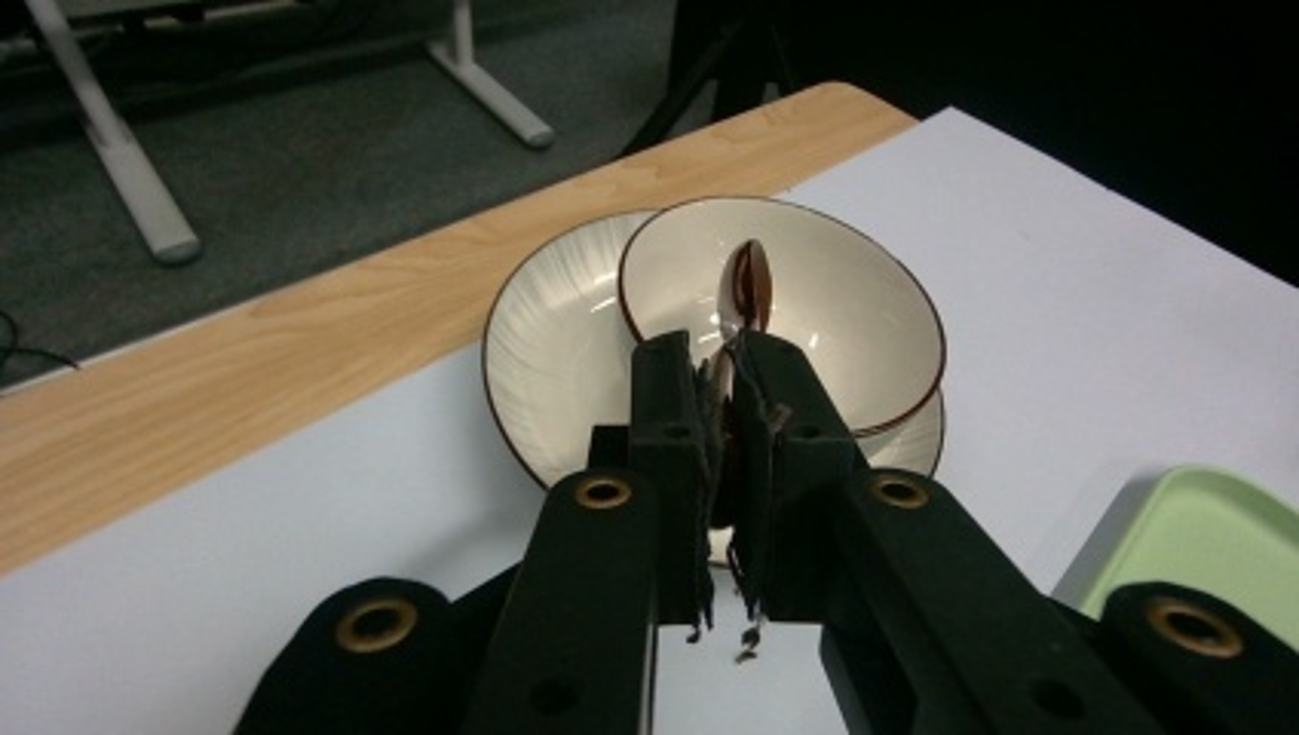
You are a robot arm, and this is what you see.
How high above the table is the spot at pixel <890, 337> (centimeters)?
5.8
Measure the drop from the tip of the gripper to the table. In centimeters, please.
13.3
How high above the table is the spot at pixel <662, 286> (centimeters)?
5.6
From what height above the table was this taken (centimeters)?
22.2
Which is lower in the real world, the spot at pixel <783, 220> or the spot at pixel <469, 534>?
spot at pixel <469, 534>
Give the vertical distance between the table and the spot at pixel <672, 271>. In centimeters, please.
5.8
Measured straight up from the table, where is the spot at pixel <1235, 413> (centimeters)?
0.0
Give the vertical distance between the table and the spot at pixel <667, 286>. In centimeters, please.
5.5
